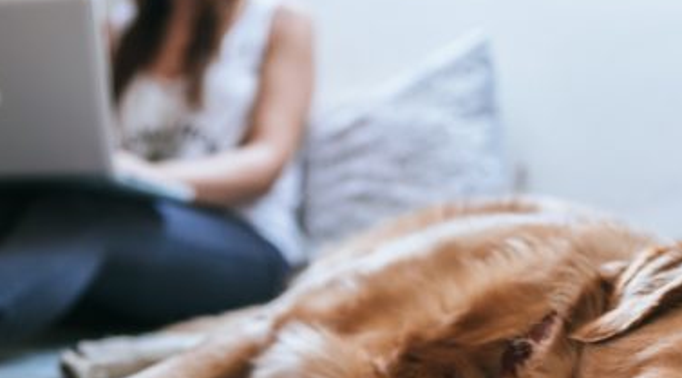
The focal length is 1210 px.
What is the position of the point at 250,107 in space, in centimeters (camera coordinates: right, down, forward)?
(-21, -19, 284)

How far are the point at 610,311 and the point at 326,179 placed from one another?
153cm

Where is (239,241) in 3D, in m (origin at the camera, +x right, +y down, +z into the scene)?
(-0.21, 0.11, 2.53)

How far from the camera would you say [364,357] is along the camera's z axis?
57.3 inches

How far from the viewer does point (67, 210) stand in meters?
2.29

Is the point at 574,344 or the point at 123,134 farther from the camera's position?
the point at 123,134

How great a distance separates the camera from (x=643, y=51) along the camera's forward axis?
280 centimetres

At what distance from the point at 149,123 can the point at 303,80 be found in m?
0.37

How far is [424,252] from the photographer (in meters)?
1.62

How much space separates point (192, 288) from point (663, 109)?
44.9 inches

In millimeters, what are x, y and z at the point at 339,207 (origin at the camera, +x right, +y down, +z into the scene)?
(-5, 42, 2839)

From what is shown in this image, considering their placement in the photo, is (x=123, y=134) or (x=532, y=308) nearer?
(x=532, y=308)

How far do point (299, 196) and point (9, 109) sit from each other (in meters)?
0.93

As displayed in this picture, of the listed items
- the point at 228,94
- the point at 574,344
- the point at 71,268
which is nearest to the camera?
the point at 574,344

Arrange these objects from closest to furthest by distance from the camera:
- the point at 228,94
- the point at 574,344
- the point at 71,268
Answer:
the point at 574,344, the point at 71,268, the point at 228,94

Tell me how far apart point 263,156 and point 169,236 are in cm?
37

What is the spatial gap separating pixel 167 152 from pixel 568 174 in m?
0.94

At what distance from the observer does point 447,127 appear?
2.83 m

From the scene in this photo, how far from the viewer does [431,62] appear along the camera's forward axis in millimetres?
2934

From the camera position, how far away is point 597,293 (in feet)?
4.75

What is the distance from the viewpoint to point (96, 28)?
2.14 m

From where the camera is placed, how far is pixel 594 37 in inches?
113

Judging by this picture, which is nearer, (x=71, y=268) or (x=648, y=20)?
(x=71, y=268)
